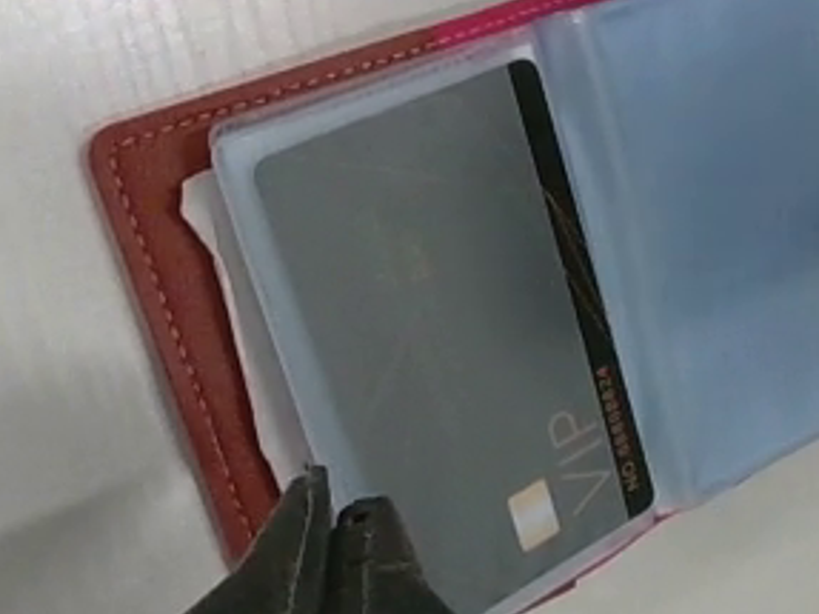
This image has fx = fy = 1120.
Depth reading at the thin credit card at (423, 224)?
7.1 inches
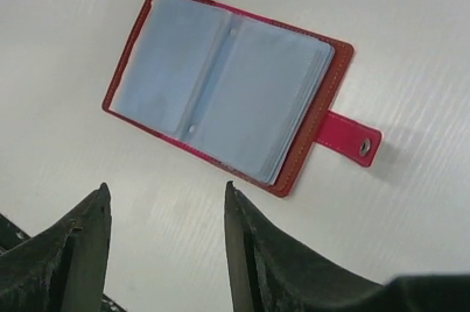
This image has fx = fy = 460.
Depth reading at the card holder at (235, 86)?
11.8 inches
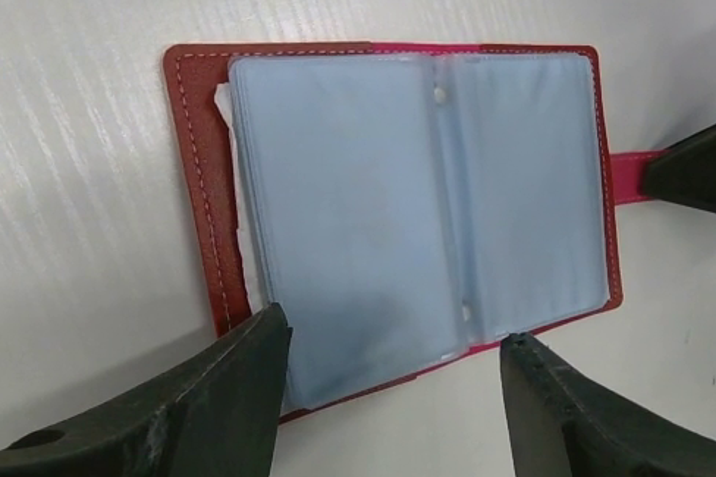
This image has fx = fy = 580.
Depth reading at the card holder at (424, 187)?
7.0 inches
